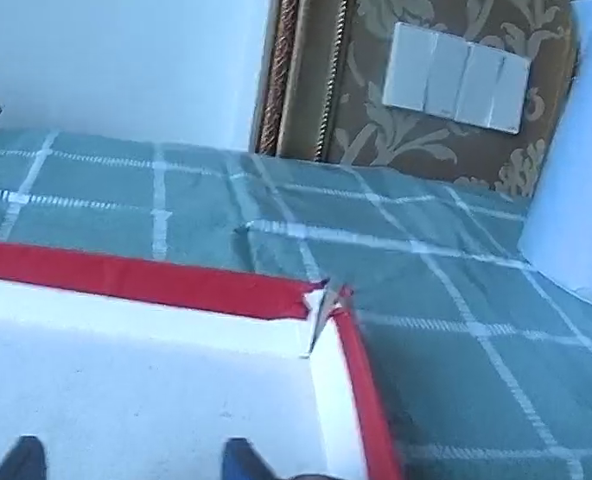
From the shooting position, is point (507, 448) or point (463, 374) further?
point (463, 374)

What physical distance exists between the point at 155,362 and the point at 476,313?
0.209 meters

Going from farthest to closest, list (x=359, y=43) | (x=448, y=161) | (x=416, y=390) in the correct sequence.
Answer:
1. (x=448, y=161)
2. (x=359, y=43)
3. (x=416, y=390)

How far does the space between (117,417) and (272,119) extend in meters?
0.462

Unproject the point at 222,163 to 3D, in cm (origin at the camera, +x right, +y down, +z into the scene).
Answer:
(-6.1, -6.5, 54.1)

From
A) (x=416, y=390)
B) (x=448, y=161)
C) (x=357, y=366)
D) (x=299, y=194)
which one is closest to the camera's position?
(x=357, y=366)

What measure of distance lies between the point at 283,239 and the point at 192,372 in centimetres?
17.1

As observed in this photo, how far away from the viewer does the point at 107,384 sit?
0.230m

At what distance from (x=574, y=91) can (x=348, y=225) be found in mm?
214

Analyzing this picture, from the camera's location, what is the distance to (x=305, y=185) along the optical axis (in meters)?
0.537

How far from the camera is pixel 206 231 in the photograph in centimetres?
39.3

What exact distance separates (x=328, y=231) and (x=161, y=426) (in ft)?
0.792

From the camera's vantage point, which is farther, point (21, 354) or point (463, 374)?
point (463, 374)

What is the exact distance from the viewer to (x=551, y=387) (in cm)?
31.8

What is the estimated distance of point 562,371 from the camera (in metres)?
0.337

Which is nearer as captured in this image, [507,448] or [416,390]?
[507,448]

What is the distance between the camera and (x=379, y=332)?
32.9 cm

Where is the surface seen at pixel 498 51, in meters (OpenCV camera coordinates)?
(0.232, -0.207, 0.672)

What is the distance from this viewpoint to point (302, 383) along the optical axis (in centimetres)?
26.1

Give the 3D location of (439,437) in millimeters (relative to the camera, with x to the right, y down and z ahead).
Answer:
(63, 80, 258)

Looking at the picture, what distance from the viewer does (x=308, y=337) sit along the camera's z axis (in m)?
0.276

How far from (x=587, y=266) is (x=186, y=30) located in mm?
457

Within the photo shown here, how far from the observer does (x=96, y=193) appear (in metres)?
0.415
